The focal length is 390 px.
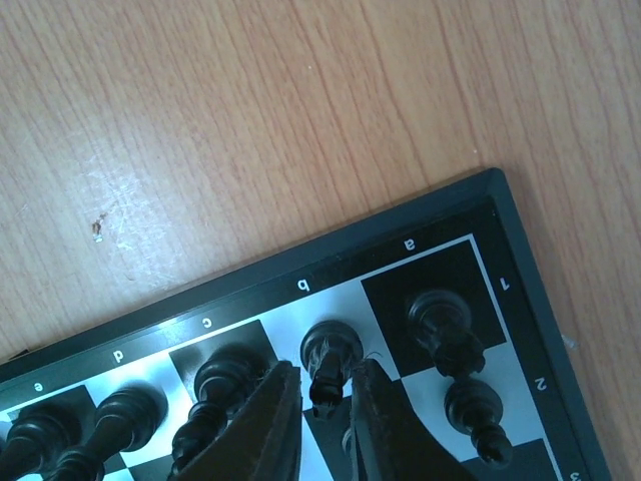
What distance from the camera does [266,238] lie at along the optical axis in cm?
12.8

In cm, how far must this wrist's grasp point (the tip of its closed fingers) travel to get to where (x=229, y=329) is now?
3.6

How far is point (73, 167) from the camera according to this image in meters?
0.131

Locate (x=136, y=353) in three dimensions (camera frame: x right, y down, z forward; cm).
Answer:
(-5.7, 3.5, 12.1)

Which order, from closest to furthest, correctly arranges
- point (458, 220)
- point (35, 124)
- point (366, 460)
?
point (366, 460)
point (458, 220)
point (35, 124)

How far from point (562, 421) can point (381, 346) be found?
0.185 ft

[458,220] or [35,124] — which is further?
[35,124]

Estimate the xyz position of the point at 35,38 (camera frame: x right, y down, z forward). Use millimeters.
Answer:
(-92, -65, 125)

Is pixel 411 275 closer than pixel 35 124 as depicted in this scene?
Yes

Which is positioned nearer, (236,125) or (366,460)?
(366,460)

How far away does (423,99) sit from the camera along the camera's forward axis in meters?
0.116

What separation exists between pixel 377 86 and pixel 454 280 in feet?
0.200

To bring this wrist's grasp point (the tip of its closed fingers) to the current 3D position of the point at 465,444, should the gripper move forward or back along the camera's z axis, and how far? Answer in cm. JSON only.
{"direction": "back", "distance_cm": 3.9}

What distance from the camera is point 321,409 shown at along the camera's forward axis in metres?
0.088

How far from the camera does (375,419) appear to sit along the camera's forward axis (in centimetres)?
6.1

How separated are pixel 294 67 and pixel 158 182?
2.26 inches

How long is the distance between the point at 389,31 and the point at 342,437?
0.121 metres

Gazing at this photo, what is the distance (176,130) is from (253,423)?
0.096 m

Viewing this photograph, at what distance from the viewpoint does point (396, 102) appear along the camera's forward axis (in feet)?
0.384

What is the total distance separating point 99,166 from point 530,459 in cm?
16.3

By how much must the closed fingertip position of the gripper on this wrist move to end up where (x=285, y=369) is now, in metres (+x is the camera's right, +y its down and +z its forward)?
(-0.008, -0.008, -0.016)

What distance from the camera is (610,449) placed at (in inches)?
5.03

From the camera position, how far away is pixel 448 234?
10.6 centimetres

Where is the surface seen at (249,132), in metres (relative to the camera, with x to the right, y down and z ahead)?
(-0.022, -0.034, 0.123)

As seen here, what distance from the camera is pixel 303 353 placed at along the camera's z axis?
11.2 cm

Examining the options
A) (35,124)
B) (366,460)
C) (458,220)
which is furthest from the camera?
(35,124)

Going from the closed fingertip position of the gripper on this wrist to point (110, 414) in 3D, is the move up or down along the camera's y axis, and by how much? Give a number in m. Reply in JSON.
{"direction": "down", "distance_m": 0.018}
